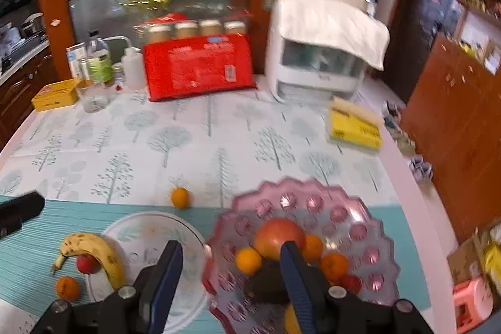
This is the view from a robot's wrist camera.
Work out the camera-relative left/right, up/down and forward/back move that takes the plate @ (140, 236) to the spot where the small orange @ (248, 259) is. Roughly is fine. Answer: right 168 mm, down 11 mm, back 66 mm
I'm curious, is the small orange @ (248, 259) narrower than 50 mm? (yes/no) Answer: yes
